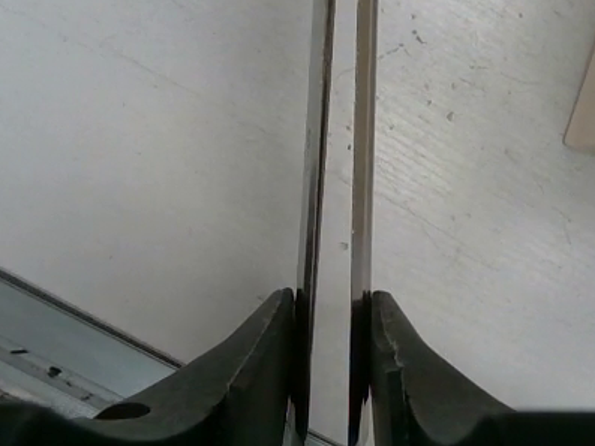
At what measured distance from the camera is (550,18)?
0.226m

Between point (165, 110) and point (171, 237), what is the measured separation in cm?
4.9

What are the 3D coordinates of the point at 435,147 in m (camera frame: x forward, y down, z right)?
(0.227, -0.030, 0.054)

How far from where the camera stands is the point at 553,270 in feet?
0.734

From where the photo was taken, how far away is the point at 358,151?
9.01 inches

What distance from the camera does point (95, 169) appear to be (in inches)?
9.19

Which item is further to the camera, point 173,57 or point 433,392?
point 173,57

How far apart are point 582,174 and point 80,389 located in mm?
217

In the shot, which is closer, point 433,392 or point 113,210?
point 433,392

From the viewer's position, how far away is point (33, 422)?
3.8 cm

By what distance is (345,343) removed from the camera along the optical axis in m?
0.226

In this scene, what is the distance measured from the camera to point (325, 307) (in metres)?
0.226

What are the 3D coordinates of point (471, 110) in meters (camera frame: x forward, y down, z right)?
(0.227, -0.045, 0.069)

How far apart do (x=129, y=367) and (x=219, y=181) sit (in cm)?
8.1

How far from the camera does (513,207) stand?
0.225 m

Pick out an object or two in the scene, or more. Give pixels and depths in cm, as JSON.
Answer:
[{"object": "metal rail", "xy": [12, 309], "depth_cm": 23.9}]

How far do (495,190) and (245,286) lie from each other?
10.5 cm
